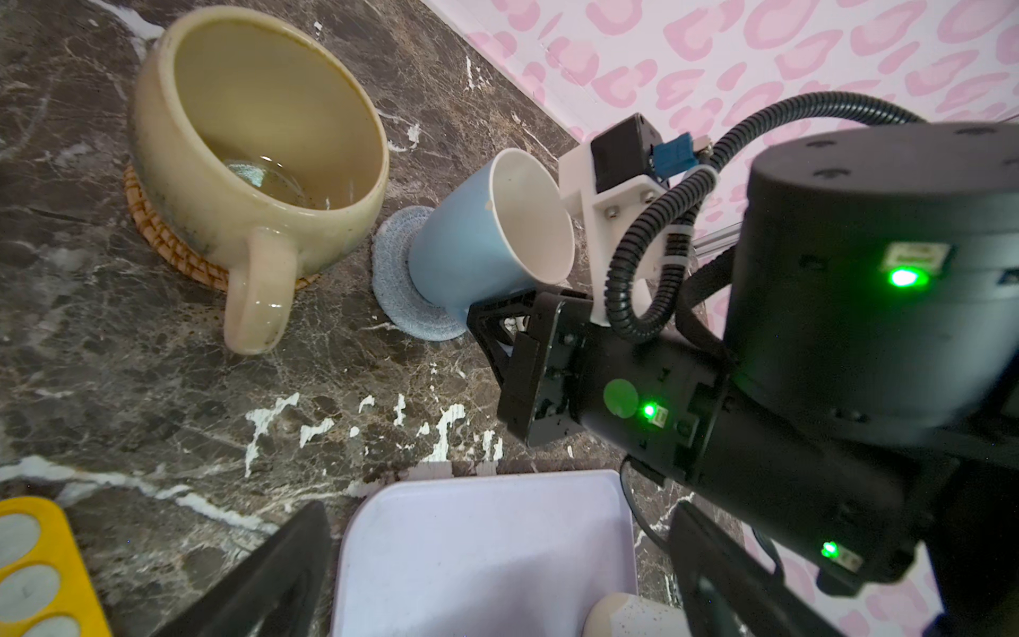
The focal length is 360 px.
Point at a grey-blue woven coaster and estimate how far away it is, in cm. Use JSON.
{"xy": [394, 287], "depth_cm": 26.3}
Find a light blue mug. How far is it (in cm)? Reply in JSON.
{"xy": [468, 248], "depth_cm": 21.0}
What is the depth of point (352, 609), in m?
0.203
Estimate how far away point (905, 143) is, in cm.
8.6
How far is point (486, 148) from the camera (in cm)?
38.1
